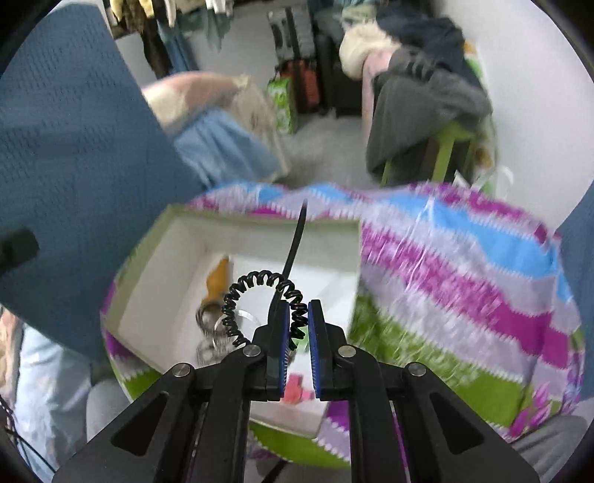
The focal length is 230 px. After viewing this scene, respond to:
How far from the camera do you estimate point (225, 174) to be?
1.524ft

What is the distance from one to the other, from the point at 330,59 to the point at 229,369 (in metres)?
1.493

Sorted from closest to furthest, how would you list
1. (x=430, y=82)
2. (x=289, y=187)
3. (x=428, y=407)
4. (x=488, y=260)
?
(x=428, y=407), (x=488, y=260), (x=430, y=82), (x=289, y=187)

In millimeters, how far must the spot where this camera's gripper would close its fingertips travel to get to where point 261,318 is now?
161

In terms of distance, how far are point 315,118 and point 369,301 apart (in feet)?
4.960

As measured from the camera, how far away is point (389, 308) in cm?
24.1

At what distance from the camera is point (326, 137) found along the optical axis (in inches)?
49.17

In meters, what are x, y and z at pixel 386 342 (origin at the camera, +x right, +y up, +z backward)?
(0.101, -0.103, -0.221)

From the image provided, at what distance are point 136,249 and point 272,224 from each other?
0.174m

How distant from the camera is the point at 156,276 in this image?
0.845 ft

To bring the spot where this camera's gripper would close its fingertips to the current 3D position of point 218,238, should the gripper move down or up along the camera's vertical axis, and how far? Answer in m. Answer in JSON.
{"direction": "up", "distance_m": 0.049}

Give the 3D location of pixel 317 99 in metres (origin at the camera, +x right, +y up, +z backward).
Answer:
(0.157, 1.022, -1.322)

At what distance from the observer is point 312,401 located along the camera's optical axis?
20.4 centimetres

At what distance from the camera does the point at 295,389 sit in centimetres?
21.1

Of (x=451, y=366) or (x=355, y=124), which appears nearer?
(x=451, y=366)

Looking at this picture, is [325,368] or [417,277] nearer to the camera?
[325,368]

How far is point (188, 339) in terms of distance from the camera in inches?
10.65

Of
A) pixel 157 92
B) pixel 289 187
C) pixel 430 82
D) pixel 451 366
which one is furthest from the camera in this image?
pixel 289 187

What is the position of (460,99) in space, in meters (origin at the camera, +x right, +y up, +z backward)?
(0.427, 0.383, -0.375)

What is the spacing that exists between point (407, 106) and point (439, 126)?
0.384 ft

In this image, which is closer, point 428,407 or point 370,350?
point 428,407

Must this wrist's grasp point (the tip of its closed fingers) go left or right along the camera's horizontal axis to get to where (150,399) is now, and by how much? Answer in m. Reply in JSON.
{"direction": "left", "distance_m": 0.044}

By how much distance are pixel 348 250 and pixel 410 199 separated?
7.09 inches

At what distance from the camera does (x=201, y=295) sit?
1.008 ft

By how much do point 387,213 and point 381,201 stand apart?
0.032m

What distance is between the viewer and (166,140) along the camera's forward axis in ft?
0.963

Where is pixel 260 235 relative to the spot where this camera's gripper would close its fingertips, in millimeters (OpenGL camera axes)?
(-39, 50, -122)
